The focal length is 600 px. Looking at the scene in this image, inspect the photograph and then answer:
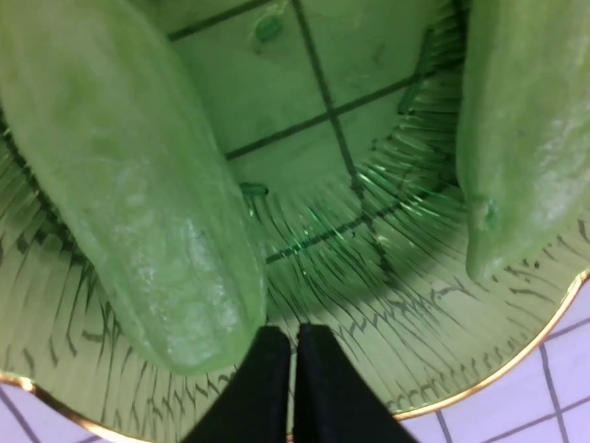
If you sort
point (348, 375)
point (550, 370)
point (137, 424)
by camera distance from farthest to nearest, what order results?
point (550, 370) → point (137, 424) → point (348, 375)

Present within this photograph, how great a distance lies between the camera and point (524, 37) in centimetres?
15.7

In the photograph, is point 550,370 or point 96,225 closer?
point 96,225

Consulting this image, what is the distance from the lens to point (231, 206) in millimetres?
164

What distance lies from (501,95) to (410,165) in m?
0.047

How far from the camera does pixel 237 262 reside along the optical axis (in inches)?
6.47

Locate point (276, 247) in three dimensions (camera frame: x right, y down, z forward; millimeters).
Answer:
(-6, 9, 206)

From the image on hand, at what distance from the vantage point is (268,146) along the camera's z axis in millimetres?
194

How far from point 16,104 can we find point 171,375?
0.097 meters

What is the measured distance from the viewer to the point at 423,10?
18.7cm

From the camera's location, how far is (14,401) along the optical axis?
209 mm

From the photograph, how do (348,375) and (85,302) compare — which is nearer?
(348,375)

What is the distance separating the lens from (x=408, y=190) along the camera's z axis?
20.8 cm

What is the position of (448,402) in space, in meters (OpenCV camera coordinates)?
(0.049, 0.058, 0.194)

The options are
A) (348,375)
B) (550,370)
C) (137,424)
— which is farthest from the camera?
(550,370)

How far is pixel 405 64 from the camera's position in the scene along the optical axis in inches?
7.57

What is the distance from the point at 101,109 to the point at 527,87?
0.110 meters

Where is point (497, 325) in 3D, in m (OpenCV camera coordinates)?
(0.067, 0.035, 0.200)

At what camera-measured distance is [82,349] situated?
182 mm

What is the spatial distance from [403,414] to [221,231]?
8.9cm

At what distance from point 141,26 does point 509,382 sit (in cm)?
19.7

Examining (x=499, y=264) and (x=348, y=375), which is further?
(x=499, y=264)

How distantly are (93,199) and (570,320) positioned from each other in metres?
0.192
